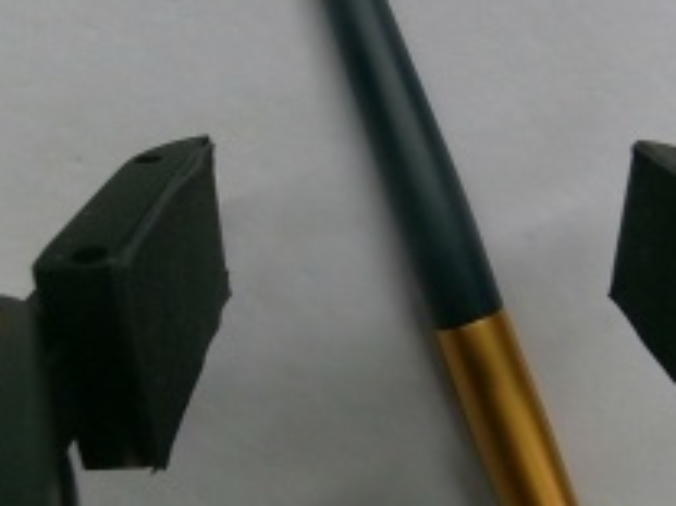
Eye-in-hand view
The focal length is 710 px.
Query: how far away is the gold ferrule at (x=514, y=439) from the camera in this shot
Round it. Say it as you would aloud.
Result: Twelve centimetres
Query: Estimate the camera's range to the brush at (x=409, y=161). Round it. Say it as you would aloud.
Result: Twelve centimetres
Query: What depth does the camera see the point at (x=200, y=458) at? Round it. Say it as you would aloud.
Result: Thirteen centimetres
